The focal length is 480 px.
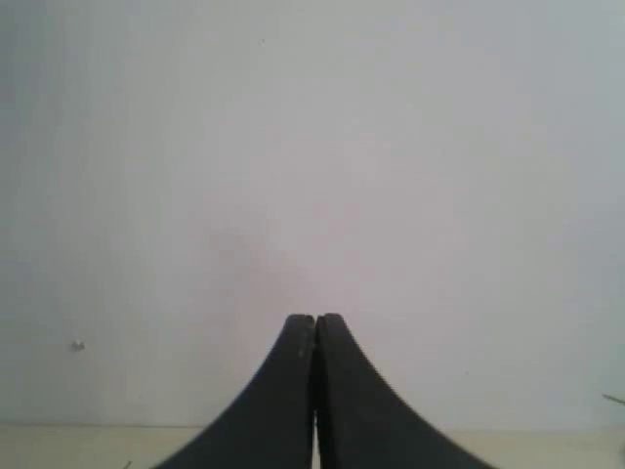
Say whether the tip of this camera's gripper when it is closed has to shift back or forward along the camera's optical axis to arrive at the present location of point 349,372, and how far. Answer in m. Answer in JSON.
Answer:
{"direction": "back", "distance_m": 0.033}

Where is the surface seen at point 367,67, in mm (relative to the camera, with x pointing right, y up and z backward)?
(71, 186, -606)

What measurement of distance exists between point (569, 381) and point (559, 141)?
31.3 cm

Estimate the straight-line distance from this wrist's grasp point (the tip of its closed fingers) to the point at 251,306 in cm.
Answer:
56.4

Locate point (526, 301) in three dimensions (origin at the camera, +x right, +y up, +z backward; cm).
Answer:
(28.0, -11.1, -62.8)

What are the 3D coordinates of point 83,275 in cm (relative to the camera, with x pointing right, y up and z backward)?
(-32.2, -8.4, -68.7)

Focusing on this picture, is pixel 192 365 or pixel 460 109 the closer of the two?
pixel 460 109

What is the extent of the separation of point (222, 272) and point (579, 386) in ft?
1.630

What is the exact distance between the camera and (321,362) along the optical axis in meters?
0.094

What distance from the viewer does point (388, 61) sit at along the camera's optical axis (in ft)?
1.978

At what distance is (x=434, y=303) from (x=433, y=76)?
0.292 m

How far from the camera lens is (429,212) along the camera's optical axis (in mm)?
625

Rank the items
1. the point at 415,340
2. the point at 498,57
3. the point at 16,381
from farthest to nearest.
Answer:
the point at 16,381 > the point at 415,340 > the point at 498,57

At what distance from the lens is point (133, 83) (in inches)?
25.23

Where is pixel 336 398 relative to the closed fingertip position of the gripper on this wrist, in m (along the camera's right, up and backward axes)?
(0.003, 0.004, 0.040)

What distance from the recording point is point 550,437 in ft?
2.071

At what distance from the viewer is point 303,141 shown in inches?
24.74

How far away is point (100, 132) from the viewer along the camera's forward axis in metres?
0.655

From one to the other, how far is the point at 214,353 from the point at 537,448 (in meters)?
0.438

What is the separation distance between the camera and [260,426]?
7.1cm

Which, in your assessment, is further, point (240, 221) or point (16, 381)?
point (16, 381)

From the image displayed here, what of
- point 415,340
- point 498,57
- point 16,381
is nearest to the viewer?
point 498,57

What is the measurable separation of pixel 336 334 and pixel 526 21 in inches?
23.51

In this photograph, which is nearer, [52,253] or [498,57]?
[498,57]

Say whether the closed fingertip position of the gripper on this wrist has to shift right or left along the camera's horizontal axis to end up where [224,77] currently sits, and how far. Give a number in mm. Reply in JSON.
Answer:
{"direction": "left", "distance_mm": 114}

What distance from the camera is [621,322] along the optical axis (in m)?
0.617

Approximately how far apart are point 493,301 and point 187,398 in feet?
1.470
